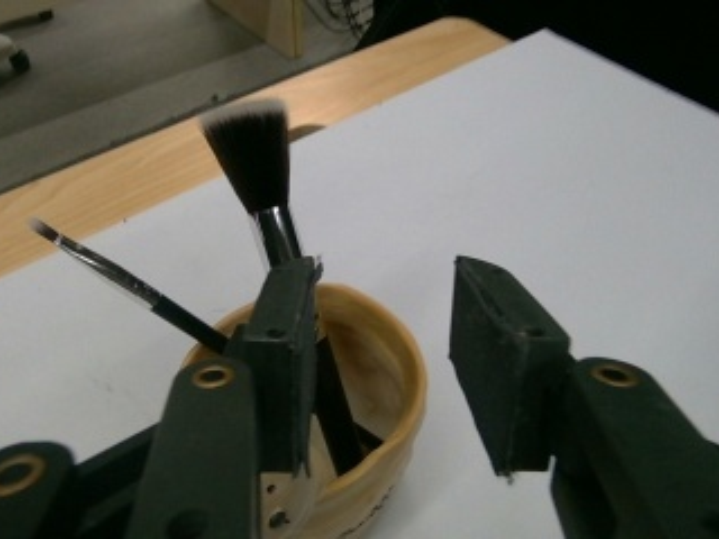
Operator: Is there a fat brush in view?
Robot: yes
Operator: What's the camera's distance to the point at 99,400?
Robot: 8 inches
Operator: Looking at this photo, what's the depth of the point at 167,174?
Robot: 13 inches
